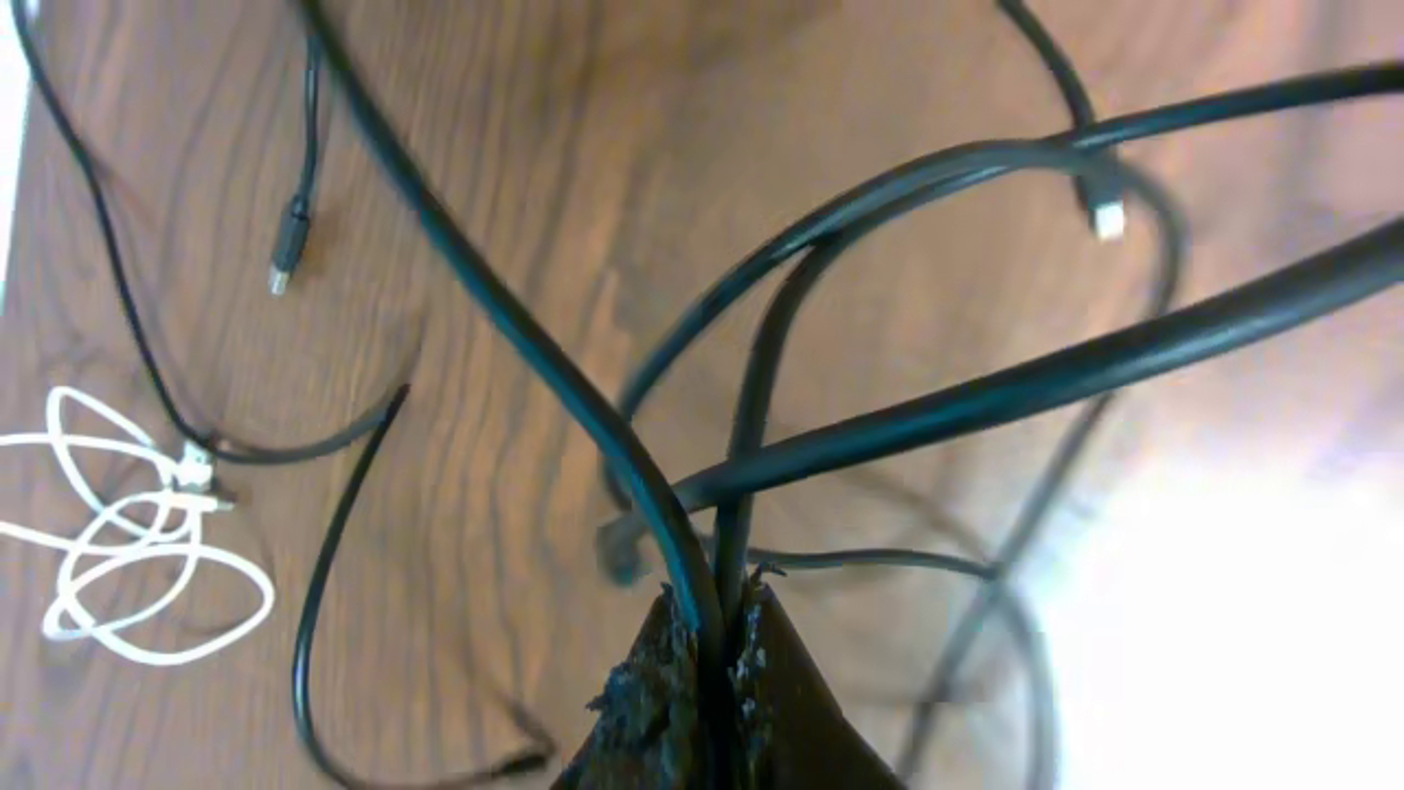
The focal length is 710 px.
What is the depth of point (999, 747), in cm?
25.5
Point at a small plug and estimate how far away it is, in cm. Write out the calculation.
Pixel: (295, 222)
Endpoints: (278, 294), (302, 196)
Size in the image = sqrt((302 - 278)^2 + (294 - 196)^2) = 101 px
Real size: about 4.6 cm
Depth = focal length * real size / size in the image = 710 * 4.6 / 101 = 32.3 cm
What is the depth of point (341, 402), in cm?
32.1
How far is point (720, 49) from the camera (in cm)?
26.0
